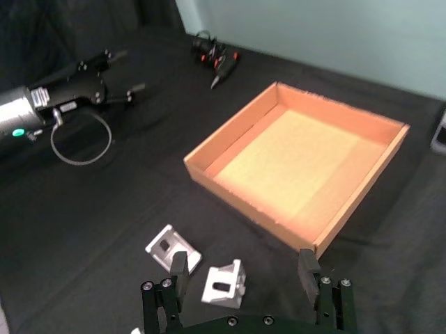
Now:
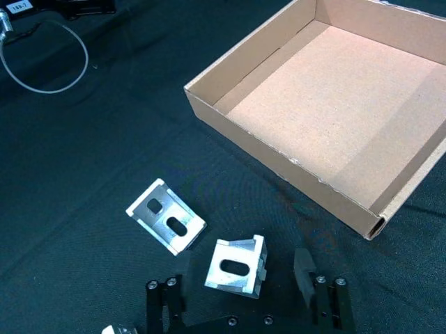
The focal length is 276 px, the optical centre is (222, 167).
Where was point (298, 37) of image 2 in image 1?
[265, 118]
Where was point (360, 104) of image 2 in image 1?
[309, 166]
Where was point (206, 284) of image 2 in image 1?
[202, 299]
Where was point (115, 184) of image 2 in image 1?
[132, 231]
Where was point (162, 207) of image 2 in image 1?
[169, 246]
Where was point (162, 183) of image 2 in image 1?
[170, 228]
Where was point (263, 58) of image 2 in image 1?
[240, 134]
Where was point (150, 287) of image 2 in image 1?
on the gripper
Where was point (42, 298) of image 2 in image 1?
[78, 320]
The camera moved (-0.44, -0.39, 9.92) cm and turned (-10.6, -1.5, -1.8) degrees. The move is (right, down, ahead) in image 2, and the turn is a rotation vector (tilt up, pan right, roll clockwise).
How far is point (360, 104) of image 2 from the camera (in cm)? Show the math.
Same point in image 1: (309, 166)
Lens distortion: small
Without the rotation = (309, 166) rotated by (10.6, 1.5, 1.8) degrees = (319, 117)
Shift in x = 319 - 360 = -41 px
Pixels from centre = 319 - 222 = 97 px
Depth = (focal length * move right - pixels from centre * move ahead) / shift = (276 * (-0.44) - 97 * 9.92) / (-41) = (-121.44 - 962.24) / (-41) = -1083.68 / (-41) = 26.4 cm
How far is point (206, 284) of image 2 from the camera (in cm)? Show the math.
Same point in image 1: (202, 299)
Lens distortion: small
Without the rotation = (202, 299) rotated by (10.6, 1.5, 1.8) degrees = (207, 240)
Shift in y = 240 - 284 = -44 px
Pixels from centre = 240 - 167 = 73 px
Depth = (focal length * move down - pixels from centre * move ahead) / shift = (276 * (-0.39) - 73 * 9.92) / (-44) = (-107.64 - 724.16) / (-44) = -831.8 / (-44) = 18.9 cm
